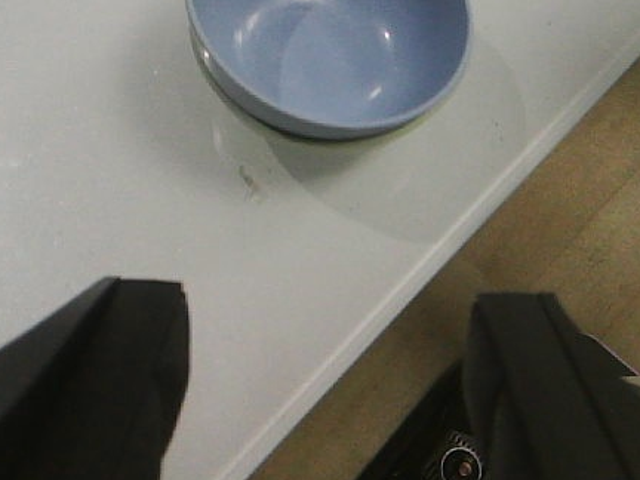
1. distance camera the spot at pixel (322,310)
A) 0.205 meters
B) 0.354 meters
B
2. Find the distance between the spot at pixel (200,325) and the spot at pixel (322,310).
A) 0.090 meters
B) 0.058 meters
B
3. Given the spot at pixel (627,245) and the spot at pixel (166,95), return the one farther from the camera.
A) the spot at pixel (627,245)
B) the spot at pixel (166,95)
A
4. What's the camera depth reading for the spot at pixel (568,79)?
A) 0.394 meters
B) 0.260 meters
A
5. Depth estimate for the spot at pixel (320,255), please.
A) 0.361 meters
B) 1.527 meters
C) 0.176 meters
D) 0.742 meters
A
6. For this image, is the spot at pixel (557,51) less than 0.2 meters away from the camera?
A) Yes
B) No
B
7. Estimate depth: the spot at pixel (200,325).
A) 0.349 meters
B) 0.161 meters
A
